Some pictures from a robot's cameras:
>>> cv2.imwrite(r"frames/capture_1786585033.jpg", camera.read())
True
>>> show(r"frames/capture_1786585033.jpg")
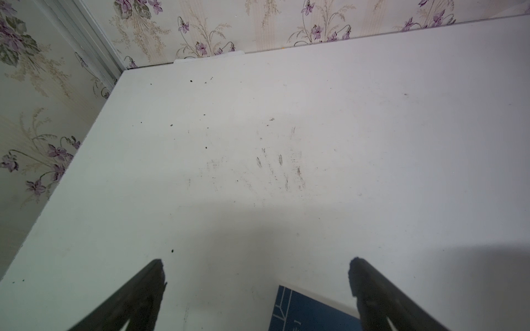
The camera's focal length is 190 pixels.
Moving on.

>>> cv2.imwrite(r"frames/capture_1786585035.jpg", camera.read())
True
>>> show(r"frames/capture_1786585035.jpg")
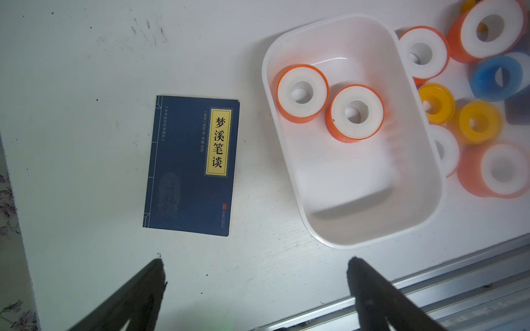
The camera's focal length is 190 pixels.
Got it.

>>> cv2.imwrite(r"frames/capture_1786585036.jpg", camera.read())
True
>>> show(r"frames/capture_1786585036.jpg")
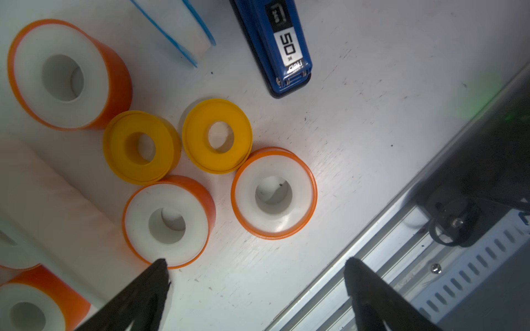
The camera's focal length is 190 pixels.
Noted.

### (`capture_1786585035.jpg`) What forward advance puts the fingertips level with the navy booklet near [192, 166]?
7.0 inches

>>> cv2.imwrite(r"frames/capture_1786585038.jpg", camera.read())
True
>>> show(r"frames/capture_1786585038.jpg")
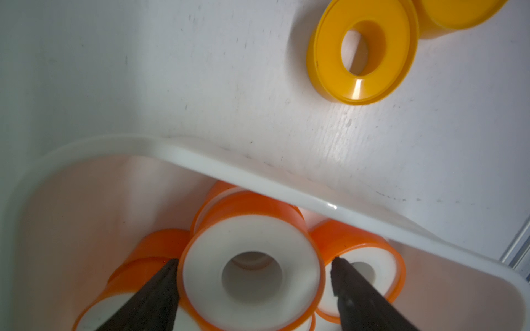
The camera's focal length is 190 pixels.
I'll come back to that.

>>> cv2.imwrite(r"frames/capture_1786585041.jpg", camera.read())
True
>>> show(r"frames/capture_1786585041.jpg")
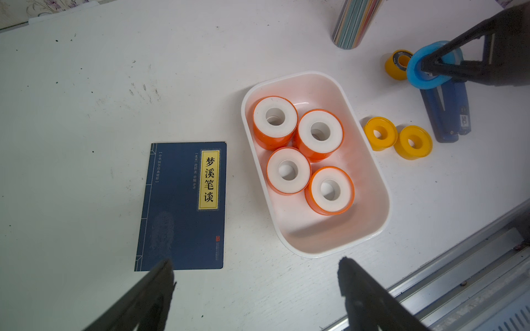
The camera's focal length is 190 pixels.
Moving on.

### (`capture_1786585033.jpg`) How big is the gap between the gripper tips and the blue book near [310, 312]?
2.8 inches

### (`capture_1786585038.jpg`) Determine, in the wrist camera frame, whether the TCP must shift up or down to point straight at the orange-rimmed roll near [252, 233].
up

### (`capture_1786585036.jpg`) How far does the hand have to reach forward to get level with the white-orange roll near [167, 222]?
2.8 inches

